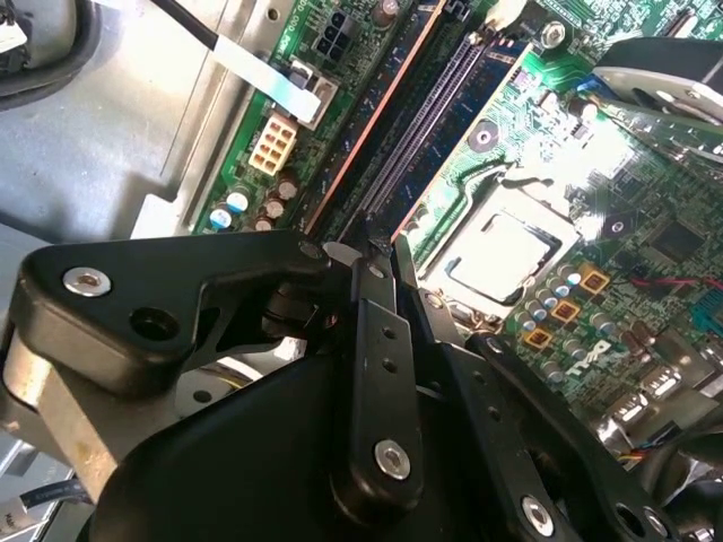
If a loop walks image rows from top to bottom, which of the white strip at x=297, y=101 or the square metal processor socket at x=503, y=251 does it hit last?
Answer:
the square metal processor socket
If someone behind the camera can't find the square metal processor socket, should I say check to the left or right of the white strip?
Answer:
right
If you packed items into a bag while scanning the picture left to right, would the square metal processor socket go in after the white strip?
Answer:
yes
